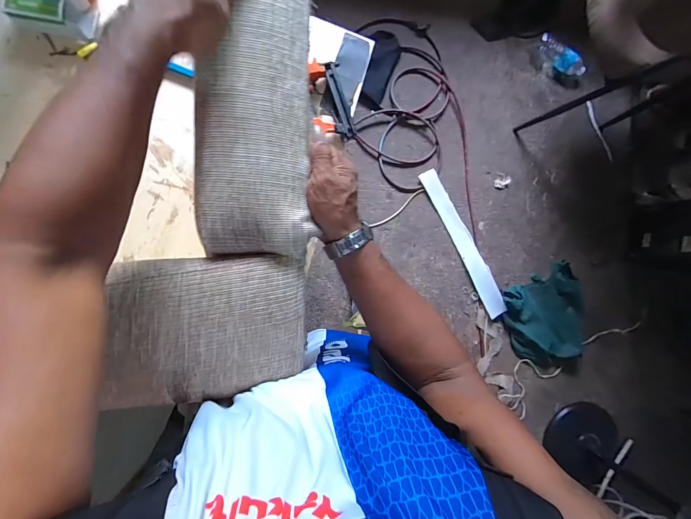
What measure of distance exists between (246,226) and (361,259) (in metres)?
0.13

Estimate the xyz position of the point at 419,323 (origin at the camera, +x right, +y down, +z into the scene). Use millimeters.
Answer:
(86, 74, 376)

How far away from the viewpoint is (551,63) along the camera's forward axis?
56.01 inches

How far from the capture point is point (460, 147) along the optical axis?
1.38 metres

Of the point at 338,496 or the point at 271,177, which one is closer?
the point at 338,496

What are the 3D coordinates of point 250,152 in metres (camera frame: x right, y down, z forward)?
(-0.102, -0.115, 0.346)

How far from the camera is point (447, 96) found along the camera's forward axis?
136.3cm

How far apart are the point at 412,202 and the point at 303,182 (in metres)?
1.06

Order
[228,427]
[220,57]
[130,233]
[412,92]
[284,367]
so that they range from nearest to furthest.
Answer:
[228,427] < [220,57] < [284,367] < [130,233] < [412,92]

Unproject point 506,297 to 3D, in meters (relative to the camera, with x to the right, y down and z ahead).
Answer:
(0.698, 0.166, 1.397)

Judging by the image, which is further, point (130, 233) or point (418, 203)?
point (418, 203)

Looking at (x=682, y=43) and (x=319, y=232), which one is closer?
(x=319, y=232)

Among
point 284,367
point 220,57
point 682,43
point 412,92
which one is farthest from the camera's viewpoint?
point 412,92

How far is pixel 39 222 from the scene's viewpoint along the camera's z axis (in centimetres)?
21.7

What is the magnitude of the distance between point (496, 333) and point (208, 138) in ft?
4.54

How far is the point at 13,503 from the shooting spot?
0.485ft

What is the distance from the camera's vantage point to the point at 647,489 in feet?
4.00

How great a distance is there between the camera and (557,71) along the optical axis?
1.43m

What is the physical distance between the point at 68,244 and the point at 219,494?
20.0cm

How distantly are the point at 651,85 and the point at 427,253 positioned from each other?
3.812 ft

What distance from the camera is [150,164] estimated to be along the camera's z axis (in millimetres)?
773

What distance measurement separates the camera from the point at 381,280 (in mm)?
378

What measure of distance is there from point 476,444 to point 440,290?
1.14m
